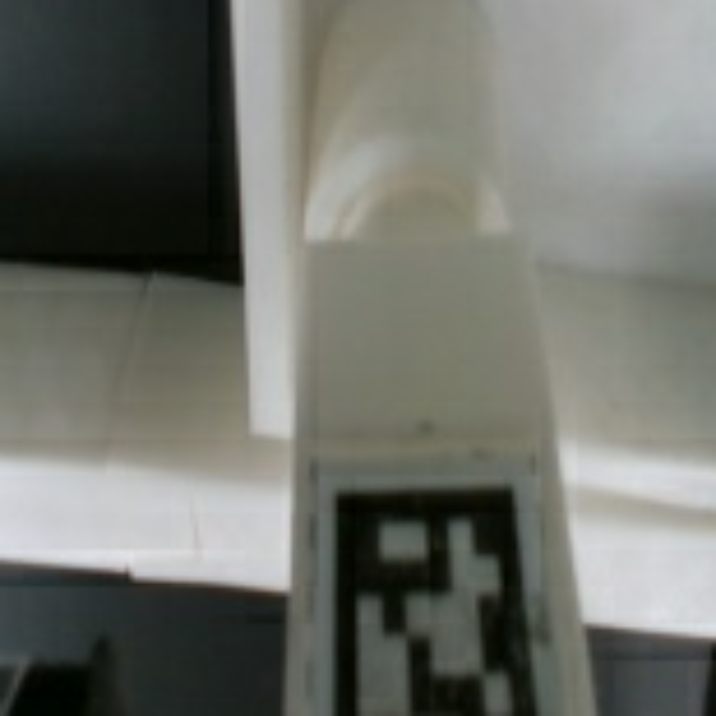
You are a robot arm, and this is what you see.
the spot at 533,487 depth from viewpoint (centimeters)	8.8
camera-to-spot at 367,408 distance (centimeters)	9.2
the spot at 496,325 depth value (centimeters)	9.8
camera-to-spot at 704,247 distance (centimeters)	14.5
